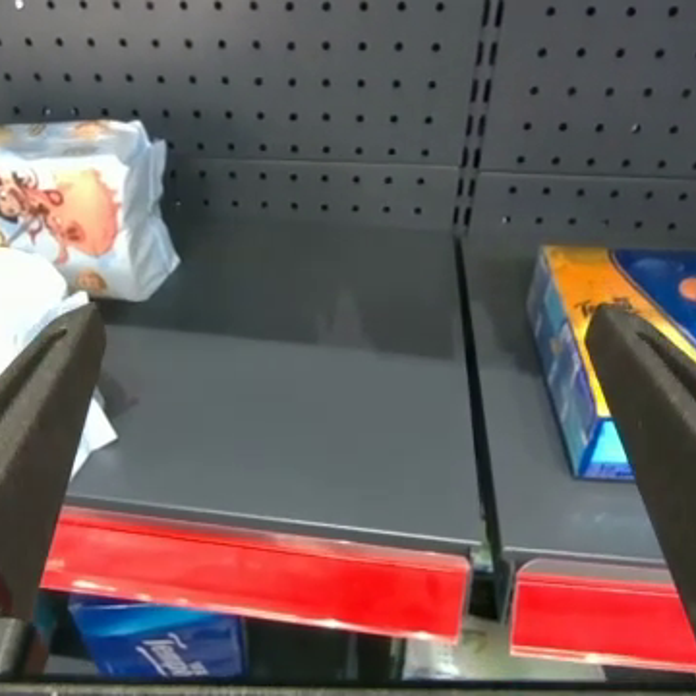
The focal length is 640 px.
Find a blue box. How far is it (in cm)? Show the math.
Pixel: (151, 640)
Opposite edges: (82, 633), (241, 651)
Size in the image = √((241 − 82)² + (651 − 633)²) = 160 px
True size ≈ 14.9 cm
Distance from the camera = focal length × true size ÷ size in the image = 640 × 14.9 ÷ 160 = 59.6 cm
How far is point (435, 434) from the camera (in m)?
0.341
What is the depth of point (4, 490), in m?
0.083
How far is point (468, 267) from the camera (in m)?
0.471
